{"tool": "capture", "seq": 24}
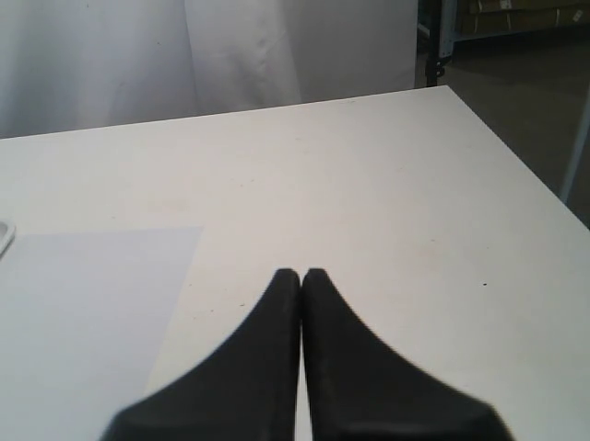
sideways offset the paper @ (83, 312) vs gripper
Left 165 millimetres.
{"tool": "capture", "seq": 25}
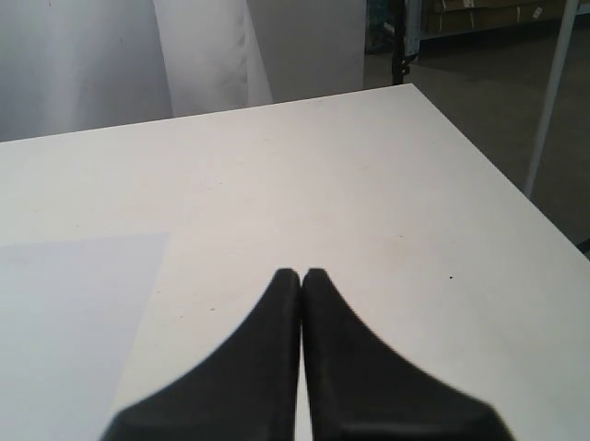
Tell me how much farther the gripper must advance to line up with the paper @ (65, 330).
188 millimetres.
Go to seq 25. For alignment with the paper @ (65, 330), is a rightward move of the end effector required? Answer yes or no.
No.
